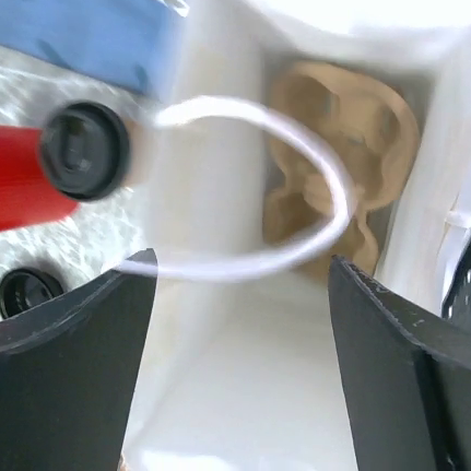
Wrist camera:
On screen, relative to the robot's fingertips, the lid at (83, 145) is higher.
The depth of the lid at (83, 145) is 0.359m.
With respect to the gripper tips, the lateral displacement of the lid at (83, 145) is 0.144m to the left.
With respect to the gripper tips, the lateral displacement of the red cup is 0.217m to the left.
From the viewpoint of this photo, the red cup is 0.375m away.
